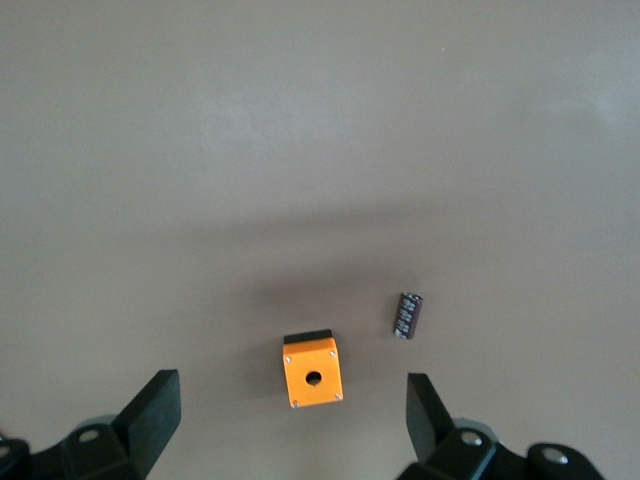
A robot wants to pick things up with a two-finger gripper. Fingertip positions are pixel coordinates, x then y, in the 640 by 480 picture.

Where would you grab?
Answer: [[280, 371], [343, 361]]

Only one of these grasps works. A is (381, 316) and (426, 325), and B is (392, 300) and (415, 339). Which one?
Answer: A

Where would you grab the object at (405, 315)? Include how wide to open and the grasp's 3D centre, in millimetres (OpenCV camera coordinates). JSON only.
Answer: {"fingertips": [[390, 310], [421, 316]], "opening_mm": 49, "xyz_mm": [123, 107, 572]}

